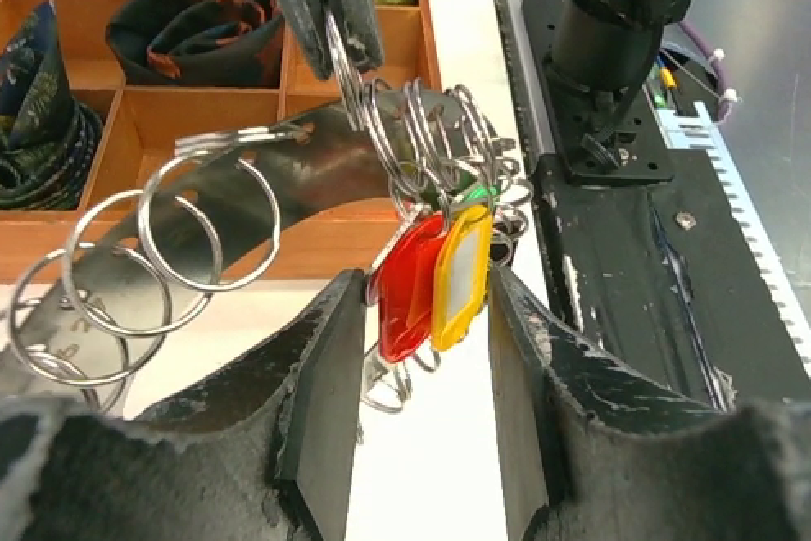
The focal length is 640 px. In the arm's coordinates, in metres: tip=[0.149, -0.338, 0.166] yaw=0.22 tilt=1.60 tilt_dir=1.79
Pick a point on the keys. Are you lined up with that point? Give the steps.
Keys: pixel (433, 282)
Where the gripper would land if lowered straight down: (424, 279)
Offset right in the picture ~ 0.001 m
Offset up in the picture ~ -0.003 m
Picture right, in the arm's axes = (cos(yaw), sin(yaw)) = (cos(0.22), sin(0.22)) = (0.976, 0.218)
Picture up, in the arm's axes = (-sin(yaw), cos(yaw)) = (-0.218, 0.976)
Move = offset right * picture right + offset up * picture up = 0.001 * (0.976, 0.218) + (-0.003) * (-0.218, 0.976) = (0.002, -0.003) m
New position = tip + move = (0.149, -0.338) + (0.002, -0.003) = (0.151, -0.341) m
Distance to move = sqrt(0.002**2 + (-0.003)**2) = 0.004 m
Lined up (within 0.02 m)? 0.004 < 0.02, so yes
